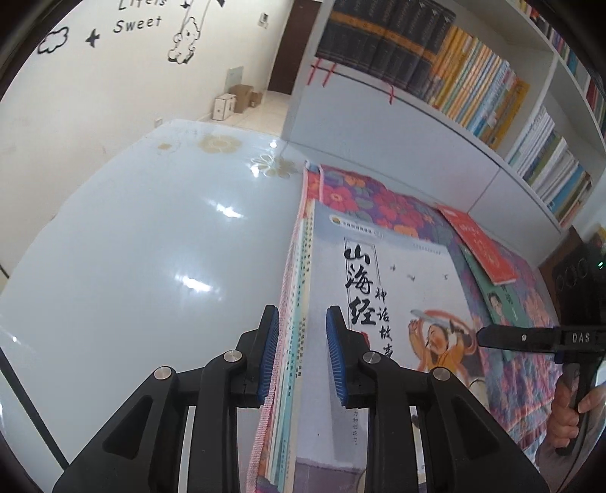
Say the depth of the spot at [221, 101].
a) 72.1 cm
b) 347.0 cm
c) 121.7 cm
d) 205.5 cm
d) 205.5 cm
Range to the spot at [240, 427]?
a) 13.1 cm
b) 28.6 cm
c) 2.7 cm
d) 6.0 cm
a) 13.1 cm
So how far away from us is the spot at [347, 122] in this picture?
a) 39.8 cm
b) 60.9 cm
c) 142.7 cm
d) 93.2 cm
a) 39.8 cm
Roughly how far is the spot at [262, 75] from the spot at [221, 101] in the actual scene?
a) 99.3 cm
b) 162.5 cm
b) 162.5 cm
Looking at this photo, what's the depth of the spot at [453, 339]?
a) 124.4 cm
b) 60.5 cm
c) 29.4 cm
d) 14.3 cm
d) 14.3 cm
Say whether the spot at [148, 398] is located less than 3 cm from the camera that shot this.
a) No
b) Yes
a) No
